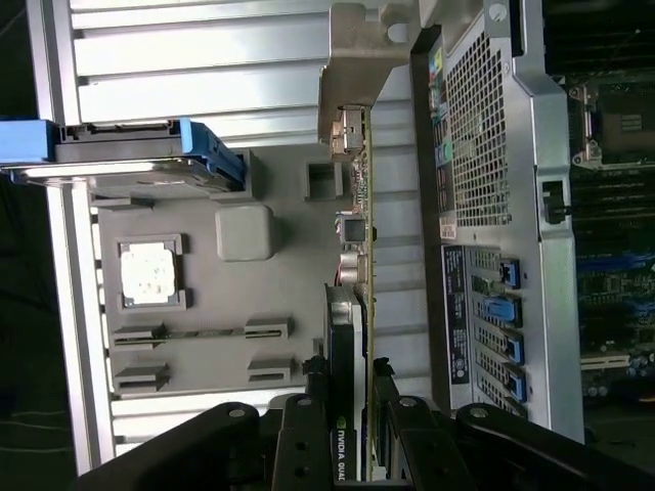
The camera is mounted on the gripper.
depth from camera for the spot at pixel (68, 324)
Answer in a sentence.
Answer:
The camera is separated from the spot at pixel (68, 324) by 35.8 cm.
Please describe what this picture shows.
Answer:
A black robotic gripper holds an NVIDIA graphics card upright above a grey tray of computer parts, with a metal computer chassis on the right.
From this vantage point, how far off is the gpu at (353, 328)? Answer in a sentence.
Answer:
The image puts the gpu at (353, 328) at a depth of 13.8 cm.
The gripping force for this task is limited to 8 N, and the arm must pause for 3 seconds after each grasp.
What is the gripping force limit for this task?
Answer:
The gripping force limit is 8 N.
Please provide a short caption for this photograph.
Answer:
A gripper grasps a graphics card over a tray of computer components.
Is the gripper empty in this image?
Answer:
No, it is not.
